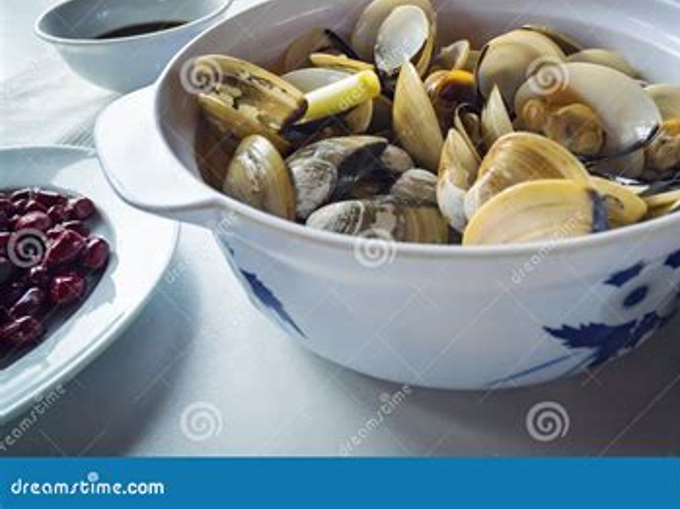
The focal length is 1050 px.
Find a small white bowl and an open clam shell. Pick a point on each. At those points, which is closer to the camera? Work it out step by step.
Small white bowl: at (123, 12), depth ~ 65.1 cm
Open clam shell: at (601, 98), depth ~ 44.4 cm
Comparison: 44.4 < 65.1
Answer: open clam shell
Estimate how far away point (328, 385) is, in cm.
40.8
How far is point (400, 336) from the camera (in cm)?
35.5
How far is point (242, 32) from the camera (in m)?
0.467
